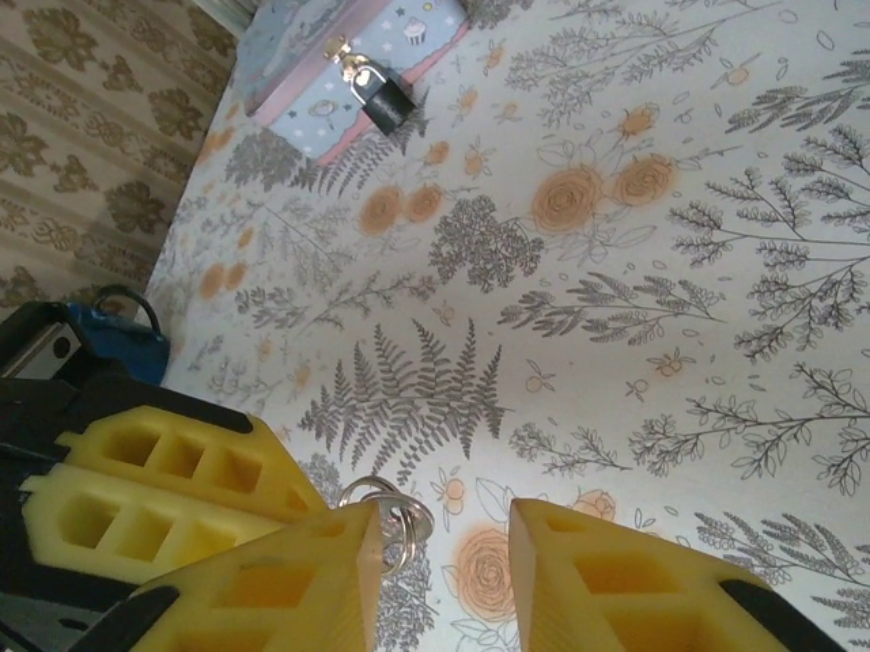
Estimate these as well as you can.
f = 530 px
Lateral offset, tool tip to the pale blue tin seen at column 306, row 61? Answer in inches. Number only. Use signs: + is right.
=> -3.7
Must the jaws be moved left so they line up with the dark padlock?
=> yes
With 7 in more along my pointing direction, would I still be short of the dark padlock?
=> yes
To get the dark padlock straight ahead of the gripper, up or down in its camera view?
=> up
What advance is still needed to bring the fingertips level with the pale blue tin? Answer in inches. Number only.
=> 14.0
